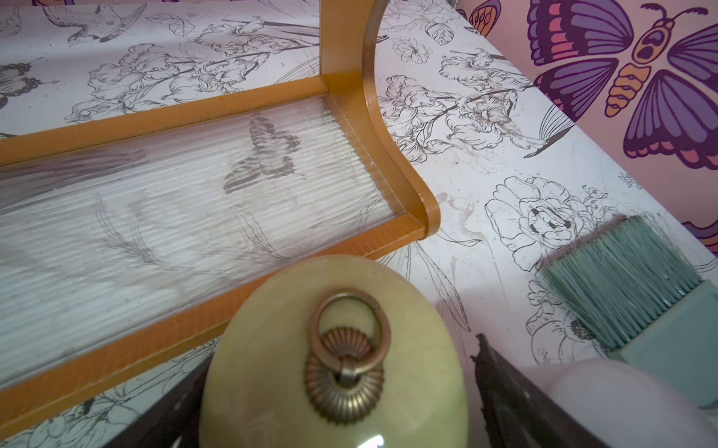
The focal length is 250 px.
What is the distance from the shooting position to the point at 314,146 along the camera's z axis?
242 mm

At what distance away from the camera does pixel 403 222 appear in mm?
185

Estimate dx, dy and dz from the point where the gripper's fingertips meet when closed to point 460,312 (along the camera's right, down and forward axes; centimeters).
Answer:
(7.5, 1.0, 8.2)

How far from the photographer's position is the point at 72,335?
0.484ft

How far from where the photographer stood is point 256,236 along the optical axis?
19.0 cm

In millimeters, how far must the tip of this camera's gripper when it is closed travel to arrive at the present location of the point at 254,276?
107

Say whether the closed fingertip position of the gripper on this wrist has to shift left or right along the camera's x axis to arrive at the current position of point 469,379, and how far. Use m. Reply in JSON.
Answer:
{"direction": "right", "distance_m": 0.072}

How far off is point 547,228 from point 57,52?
53.1 centimetres

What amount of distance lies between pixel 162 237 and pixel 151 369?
8.2cm

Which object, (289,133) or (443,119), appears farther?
(443,119)

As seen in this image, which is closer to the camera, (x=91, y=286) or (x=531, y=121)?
(x=91, y=286)

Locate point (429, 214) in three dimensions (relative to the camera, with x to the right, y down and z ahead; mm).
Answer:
(52, -4, 173)

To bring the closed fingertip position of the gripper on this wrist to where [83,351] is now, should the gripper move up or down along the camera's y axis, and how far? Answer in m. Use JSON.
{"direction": "down", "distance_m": 0.019}

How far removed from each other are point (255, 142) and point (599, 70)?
0.420 metres

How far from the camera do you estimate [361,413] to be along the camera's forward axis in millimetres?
63

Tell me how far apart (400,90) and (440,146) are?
9.2cm

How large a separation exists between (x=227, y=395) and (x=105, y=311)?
150 millimetres

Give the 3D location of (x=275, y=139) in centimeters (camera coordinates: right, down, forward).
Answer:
(-7.4, -7.2, 24.0)

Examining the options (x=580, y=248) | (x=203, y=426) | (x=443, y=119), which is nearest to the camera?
(x=203, y=426)

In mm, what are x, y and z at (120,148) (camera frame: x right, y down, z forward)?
(-200, -58, 216)

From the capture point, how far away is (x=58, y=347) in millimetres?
144

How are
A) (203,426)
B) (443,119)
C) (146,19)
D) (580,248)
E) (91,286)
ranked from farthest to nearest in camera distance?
(146,19), (443,119), (580,248), (91,286), (203,426)

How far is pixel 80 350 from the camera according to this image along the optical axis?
144 mm

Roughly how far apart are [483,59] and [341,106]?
25.9cm

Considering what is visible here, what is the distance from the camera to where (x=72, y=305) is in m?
0.155

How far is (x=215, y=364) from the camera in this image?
0.072 m

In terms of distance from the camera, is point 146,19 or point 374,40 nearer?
point 374,40
